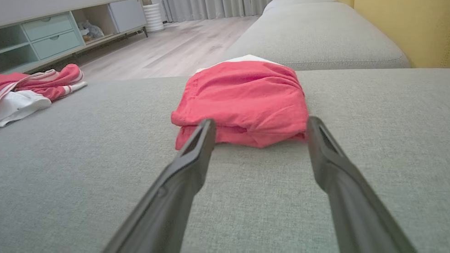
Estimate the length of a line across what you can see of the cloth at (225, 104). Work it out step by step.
Physical size ≈ 15.8 cm
Endpoints: (178, 106), (305, 103)
Size in the image = √((305 - 178)² + (106 - 103)²) = 127 px
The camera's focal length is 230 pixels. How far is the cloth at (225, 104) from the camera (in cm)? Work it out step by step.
Depth = focal length × physical size / size in the image = 230 × 15.8 / 127 = 28.6 cm
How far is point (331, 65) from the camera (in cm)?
59.9
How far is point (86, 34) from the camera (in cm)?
226.9
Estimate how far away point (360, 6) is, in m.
1.24
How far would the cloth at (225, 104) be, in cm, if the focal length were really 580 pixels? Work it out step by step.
Depth = focal length × physical size / size in the image = 580 × 15.8 / 127 = 72.2 cm
